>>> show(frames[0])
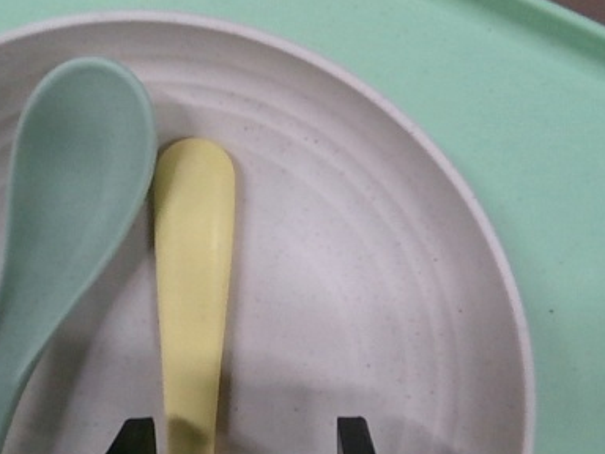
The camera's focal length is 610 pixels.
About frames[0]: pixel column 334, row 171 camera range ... 16.8 cm
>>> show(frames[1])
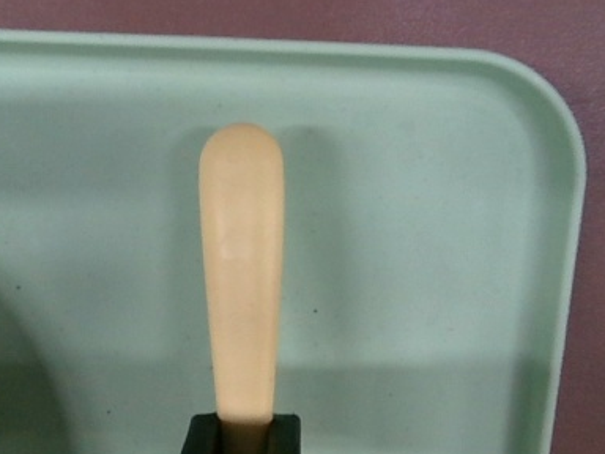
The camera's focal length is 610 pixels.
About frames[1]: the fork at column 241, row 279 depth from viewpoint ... 14.0 cm
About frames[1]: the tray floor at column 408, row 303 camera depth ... 18.4 cm
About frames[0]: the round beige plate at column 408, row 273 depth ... 17.2 cm
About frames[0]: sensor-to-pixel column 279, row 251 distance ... 17.2 cm
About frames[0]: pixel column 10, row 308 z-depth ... 15.1 cm
